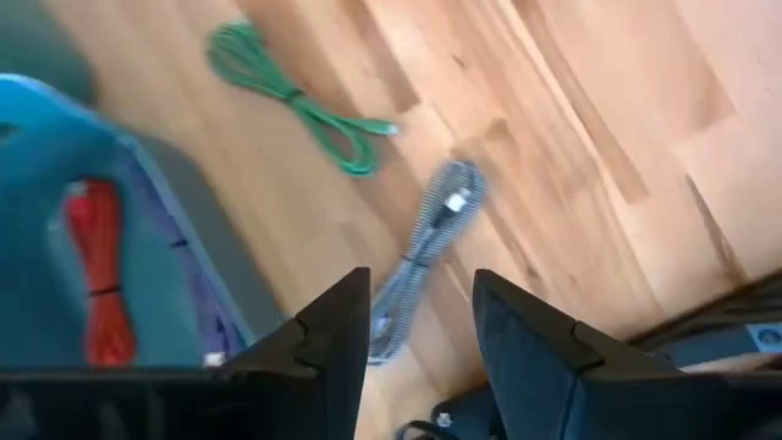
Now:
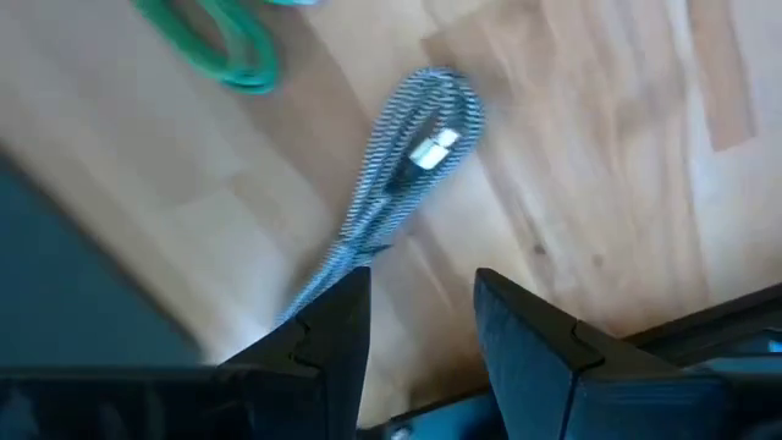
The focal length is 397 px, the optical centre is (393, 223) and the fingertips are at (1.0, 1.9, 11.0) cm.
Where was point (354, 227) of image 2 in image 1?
[412, 248]
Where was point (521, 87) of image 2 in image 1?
[506, 173]
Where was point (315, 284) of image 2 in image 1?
[387, 289]
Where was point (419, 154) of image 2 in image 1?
[450, 202]
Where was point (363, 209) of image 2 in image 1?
[418, 236]
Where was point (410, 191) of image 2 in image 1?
[446, 227]
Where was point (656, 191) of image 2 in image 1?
[600, 230]
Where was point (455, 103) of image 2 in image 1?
[468, 177]
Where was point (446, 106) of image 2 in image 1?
[463, 178]
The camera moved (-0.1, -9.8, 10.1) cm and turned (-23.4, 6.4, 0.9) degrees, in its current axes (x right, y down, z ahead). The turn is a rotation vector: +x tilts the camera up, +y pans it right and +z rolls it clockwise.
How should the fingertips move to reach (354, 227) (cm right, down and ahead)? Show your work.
Same point in image 1: (412, 248)
Lens distortion: small
Without the rotation = (412, 248) rotated by (23.4, -6.4, -0.9) degrees = (366, 80)
Parallax in y = 80 - 227 = -147 px
Pixels from centre = 80 - 223 = -143 px
Depth = (focal length * move down - pixels from centre * move ahead) / parallax = (397 * (-9.8) - (-143) * 10.1) / (-147) = (-3890.6 - (-1444.3)) / (-147) = -2446.3 / (-147) = 16.6 cm
Right of the camera = (x - centre x) * depth / focal length = (354 - 393) * 16.6 / 397 = -1.6 cm
Down from the camera = (y - centre y) * depth / focal length = (227 - 223) * 16.6 / 397 = 0.2 cm
From the fingertips = (right, down, depth) - fingertips = (-1.6, 0.2, 16.6) - (1.0, 1.9, 11.0) = (-2.6, -1.7, 5.6) cm
Would closing now pinch that exact spot? no
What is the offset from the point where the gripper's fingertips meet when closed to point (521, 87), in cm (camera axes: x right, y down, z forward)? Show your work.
Same point in image 1: (506, 173)
Lens distortion: small
Without the rotation = (506, 173) rotated by (23.4, -6.4, -0.9) degrees = (470, -9)
Parallax in y = -9 - 87 = -96 px
Pixels from centre = -9 - 223 = -232 px
Depth = (focal length * move down - pixels from centre * move ahead) / parallax = (397 * (-9.8) - (-232) * 10.1) / (-96) = (-3890.6 - (-2343.2)) / (-96) = -1547.4 / (-96) = 16.1 cm
Right of the camera = (x - centre x) * depth / focal length = (521 - 393) * 16.1 / 397 = 5.2 cm
Down from the camera = (y - centre y) * depth / focal length = (87 - 223) * 16.1 / 397 = -5.5 cm
From the fingertips = (right, down, depth) - fingertips = (5.2, -5.5, 16.1) - (1.0, 1.9, 11.0) = (4.2, -7.4, 5.1) cm
Would closing now pinch that exact spot? no
